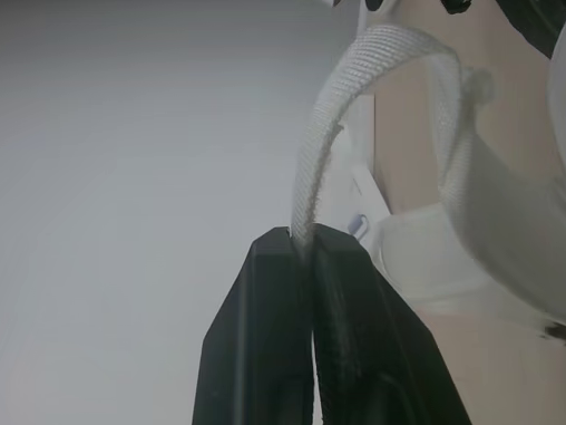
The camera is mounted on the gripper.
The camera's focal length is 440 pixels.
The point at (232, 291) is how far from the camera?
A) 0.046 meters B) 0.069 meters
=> B)
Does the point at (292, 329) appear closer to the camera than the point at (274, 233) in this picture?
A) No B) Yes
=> B)
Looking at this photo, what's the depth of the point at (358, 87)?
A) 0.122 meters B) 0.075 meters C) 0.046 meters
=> B)
